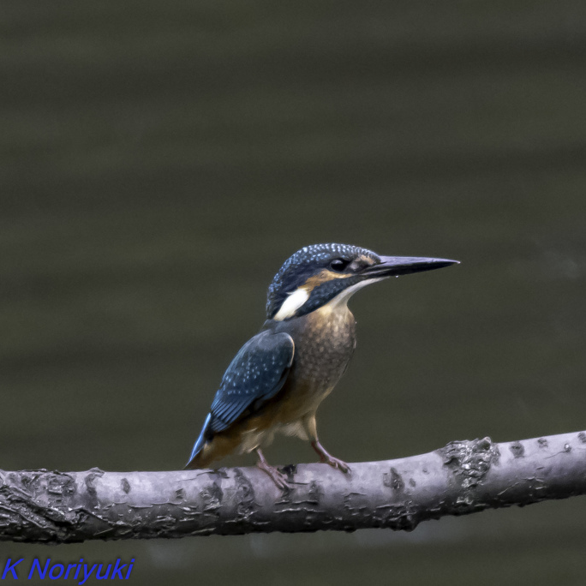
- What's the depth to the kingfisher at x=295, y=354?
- 19.2 inches
